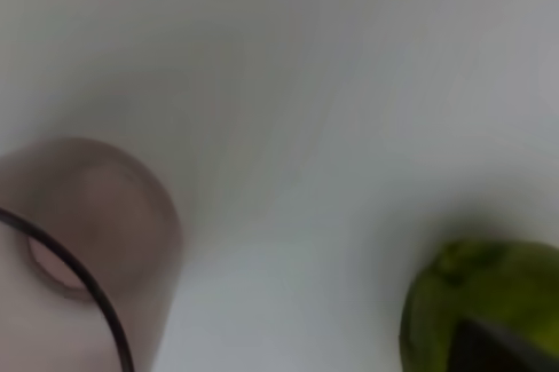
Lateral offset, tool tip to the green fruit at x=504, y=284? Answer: 7 centimeters to the right
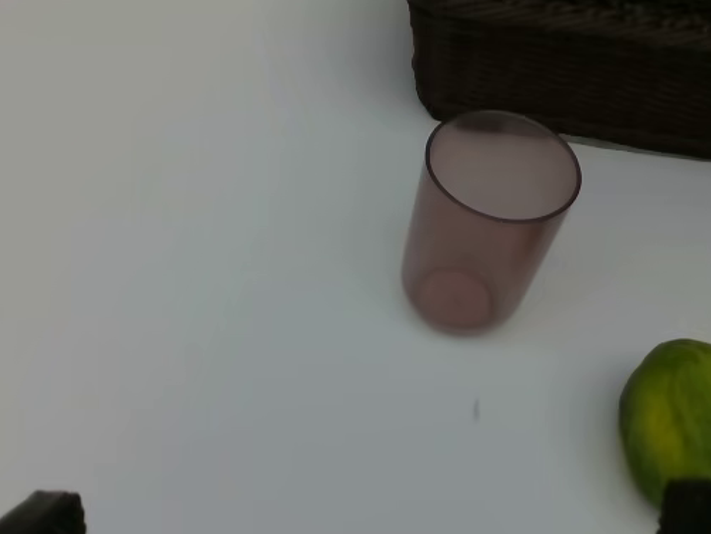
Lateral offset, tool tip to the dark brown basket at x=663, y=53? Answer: 16 centimeters to the right
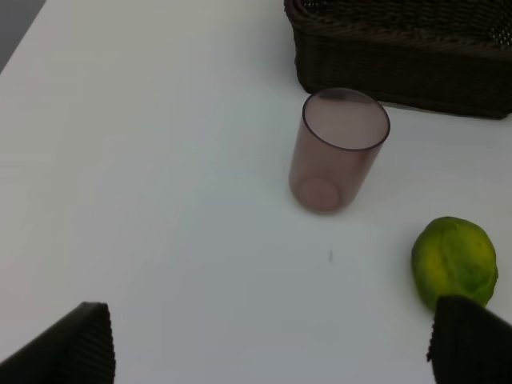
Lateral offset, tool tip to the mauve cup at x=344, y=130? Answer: 7 centimeters to the right
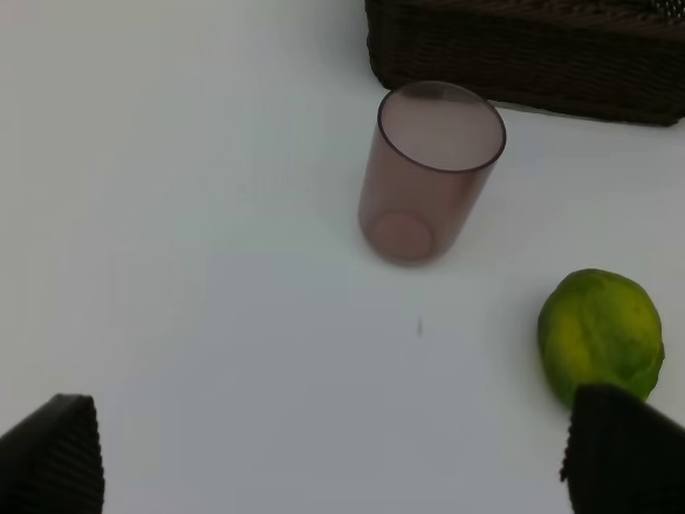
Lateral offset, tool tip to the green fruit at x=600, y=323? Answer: 14 centimeters to the right
